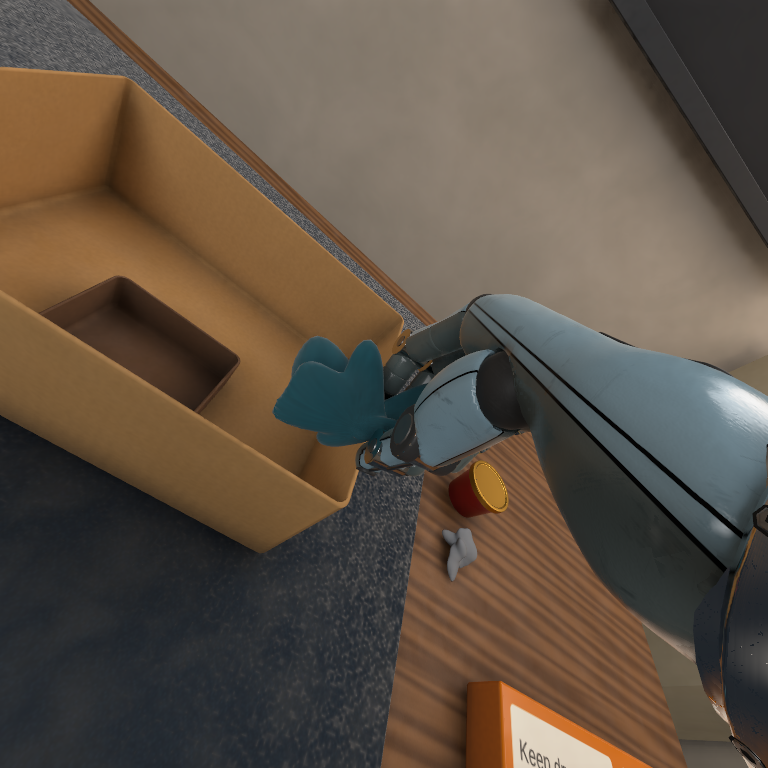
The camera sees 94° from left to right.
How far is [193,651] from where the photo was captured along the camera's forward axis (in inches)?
10.66

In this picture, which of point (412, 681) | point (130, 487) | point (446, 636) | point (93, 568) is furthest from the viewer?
point (446, 636)

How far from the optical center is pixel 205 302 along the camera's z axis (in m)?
0.454

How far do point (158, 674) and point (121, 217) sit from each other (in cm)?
48.5

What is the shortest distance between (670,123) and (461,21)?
0.660 m

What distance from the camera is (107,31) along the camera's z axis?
2.170ft

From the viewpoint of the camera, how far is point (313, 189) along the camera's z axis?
4.326 feet

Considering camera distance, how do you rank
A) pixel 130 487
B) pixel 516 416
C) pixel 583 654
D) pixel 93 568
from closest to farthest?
pixel 516 416, pixel 93 568, pixel 130 487, pixel 583 654

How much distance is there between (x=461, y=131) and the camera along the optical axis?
3.686 ft

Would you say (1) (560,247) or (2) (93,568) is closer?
(2) (93,568)

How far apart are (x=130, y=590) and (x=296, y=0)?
4.827 feet

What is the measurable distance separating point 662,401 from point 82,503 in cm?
36.6

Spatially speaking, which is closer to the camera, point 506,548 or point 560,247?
point 506,548

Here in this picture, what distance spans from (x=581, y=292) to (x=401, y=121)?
0.879 m

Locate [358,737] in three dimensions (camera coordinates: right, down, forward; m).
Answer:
(-0.022, 0.310, 0.310)

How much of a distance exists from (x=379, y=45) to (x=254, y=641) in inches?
56.19

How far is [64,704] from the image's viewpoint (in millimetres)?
219

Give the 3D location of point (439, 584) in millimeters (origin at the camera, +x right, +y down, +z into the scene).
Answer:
(73, 265, 467)

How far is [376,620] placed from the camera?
0.378 metres

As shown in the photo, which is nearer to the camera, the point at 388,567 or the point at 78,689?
the point at 78,689

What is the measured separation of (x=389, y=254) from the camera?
4.614ft

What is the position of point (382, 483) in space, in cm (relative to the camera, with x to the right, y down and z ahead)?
(-0.2, 13.8, 49.0)

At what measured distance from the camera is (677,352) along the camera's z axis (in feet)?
4.612
